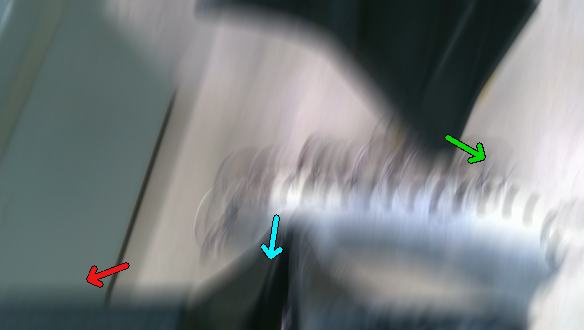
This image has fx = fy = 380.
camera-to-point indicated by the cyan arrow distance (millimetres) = 106
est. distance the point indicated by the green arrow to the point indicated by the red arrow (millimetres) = 192
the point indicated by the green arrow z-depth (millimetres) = 172
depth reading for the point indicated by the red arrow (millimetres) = 184
